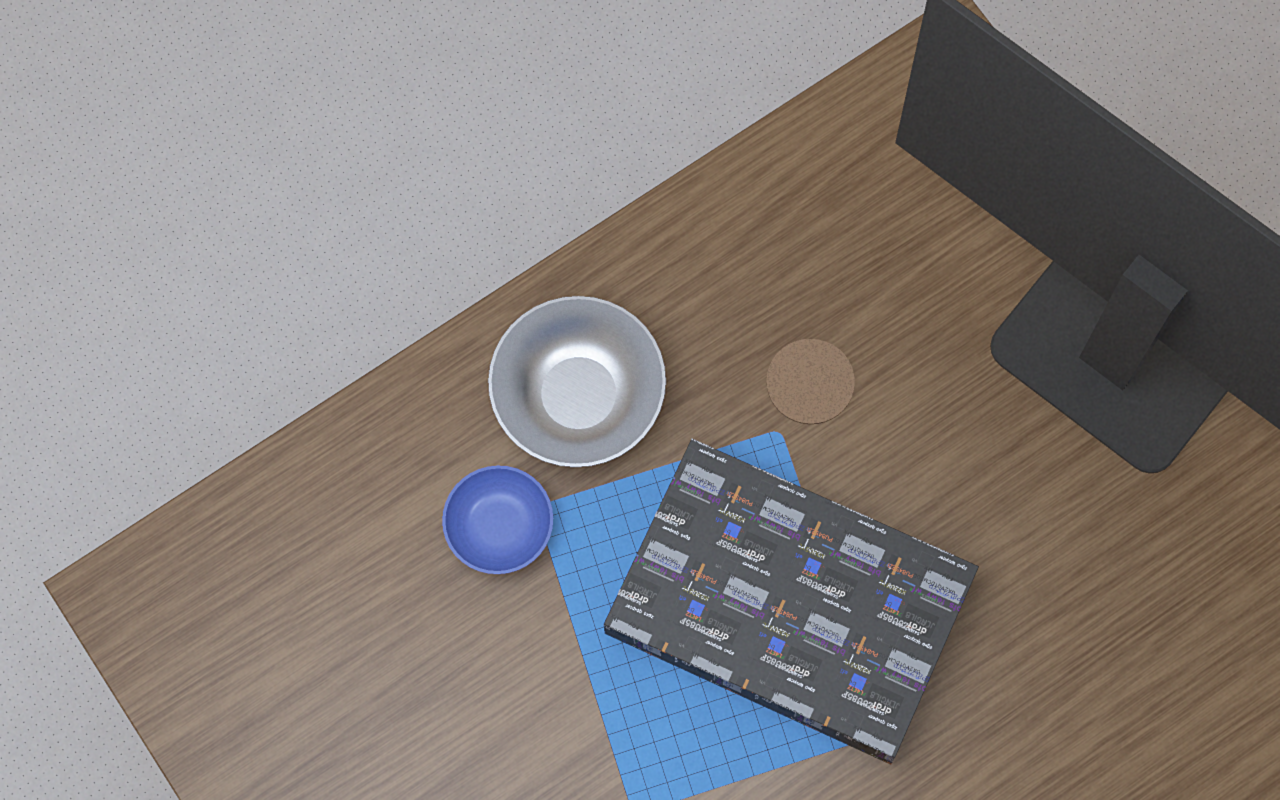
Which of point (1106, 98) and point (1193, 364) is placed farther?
point (1106, 98)

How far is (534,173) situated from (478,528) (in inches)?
44.32

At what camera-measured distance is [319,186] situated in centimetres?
362.5

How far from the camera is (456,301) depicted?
11.736 ft

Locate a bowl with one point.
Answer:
(497, 519)

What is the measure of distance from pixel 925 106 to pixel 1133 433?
417 millimetres

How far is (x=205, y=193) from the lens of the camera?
3625 millimetres

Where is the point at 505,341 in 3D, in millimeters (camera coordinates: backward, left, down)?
(-2601, 135, -59)

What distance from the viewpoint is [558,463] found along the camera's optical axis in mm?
2563

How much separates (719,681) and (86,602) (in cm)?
63.5

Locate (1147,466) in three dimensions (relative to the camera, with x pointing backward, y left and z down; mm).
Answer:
(-2593, -507, 66)

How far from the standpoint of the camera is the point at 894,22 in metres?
3.68

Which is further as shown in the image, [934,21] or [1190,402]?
[1190,402]

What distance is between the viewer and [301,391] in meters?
3.55

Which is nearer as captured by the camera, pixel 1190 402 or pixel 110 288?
pixel 1190 402

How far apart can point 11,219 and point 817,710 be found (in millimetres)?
1635

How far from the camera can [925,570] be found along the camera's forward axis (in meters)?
2.52

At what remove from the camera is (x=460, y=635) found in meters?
2.57
